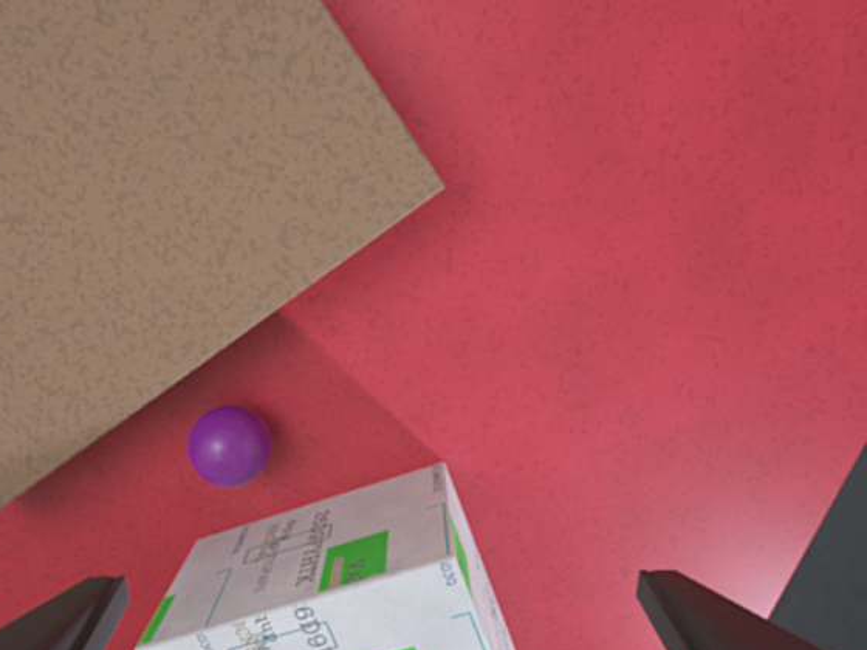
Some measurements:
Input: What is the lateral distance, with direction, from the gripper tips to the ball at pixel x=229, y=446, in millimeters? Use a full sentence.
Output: The left/right gap between the gripper fingers and the ball at pixel x=229, y=446 measures 60mm to the left.
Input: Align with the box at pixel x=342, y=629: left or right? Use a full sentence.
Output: Compared with the jaws, the box at pixel x=342, y=629 is off to the left.
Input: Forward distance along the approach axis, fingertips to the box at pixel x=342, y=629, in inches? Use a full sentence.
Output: Along where the gripper points, the separation between its tips and the box at pixel x=342, y=629 is 4in.
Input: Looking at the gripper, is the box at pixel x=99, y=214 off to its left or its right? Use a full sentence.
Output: To bring the tool in line with the box at pixel x=99, y=214, nudge it left.
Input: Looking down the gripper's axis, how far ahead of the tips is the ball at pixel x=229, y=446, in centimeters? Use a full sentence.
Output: The fingertips would draw even with the ball at pixel x=229, y=446 after a forward move of 16cm.
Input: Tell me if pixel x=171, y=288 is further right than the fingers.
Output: no
